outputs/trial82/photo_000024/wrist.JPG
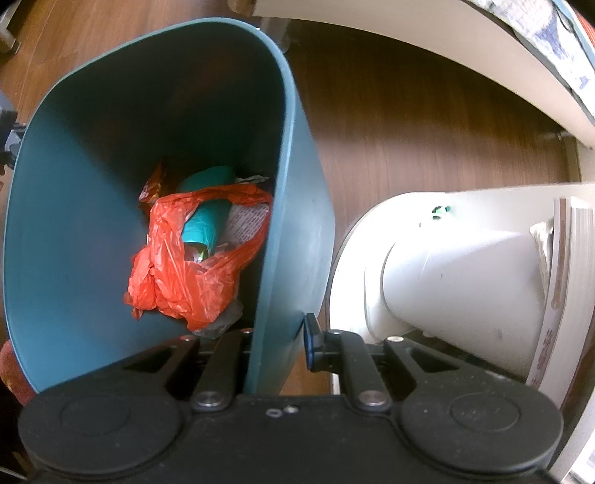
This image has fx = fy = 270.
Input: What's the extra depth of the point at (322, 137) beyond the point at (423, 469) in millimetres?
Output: 402 mm
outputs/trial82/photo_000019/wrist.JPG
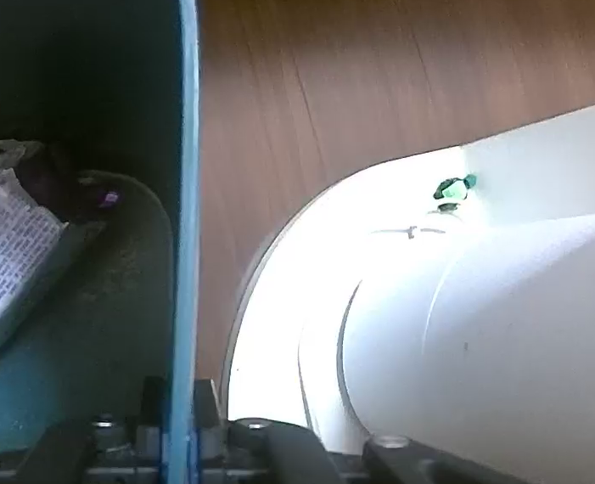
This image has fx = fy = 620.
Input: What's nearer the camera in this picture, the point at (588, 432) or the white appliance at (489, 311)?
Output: The point at (588, 432)
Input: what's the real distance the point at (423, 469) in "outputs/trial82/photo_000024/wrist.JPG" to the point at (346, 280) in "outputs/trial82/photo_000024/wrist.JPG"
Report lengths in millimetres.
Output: 409 mm
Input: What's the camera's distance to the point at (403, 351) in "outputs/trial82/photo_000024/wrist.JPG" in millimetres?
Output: 83 mm
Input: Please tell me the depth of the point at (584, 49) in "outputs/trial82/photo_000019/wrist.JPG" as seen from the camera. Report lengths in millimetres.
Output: 702 mm
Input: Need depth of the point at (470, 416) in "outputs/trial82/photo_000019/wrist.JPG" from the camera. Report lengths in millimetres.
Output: 335 mm
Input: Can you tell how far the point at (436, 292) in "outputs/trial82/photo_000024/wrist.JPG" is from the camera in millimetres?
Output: 323 mm
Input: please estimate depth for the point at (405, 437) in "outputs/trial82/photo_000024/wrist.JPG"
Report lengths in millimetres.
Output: 43 mm
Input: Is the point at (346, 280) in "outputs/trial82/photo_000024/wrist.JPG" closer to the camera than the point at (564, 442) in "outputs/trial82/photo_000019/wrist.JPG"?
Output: No
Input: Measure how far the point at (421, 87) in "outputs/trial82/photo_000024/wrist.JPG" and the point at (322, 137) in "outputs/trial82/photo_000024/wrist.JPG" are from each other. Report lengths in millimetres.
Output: 291 mm
